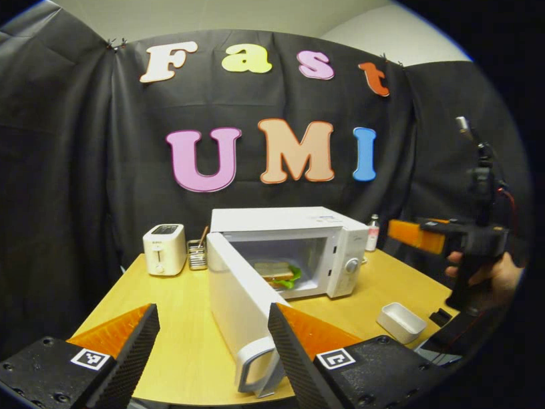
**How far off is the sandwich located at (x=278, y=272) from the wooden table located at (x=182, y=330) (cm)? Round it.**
30 cm

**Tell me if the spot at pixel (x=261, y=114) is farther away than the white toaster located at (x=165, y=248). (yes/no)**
yes

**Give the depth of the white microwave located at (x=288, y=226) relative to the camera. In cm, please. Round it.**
51 cm

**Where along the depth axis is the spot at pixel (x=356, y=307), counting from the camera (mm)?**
506 mm

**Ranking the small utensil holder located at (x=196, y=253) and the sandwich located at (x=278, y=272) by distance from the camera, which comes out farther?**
the small utensil holder

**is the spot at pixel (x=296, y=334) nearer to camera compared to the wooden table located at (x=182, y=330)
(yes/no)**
yes

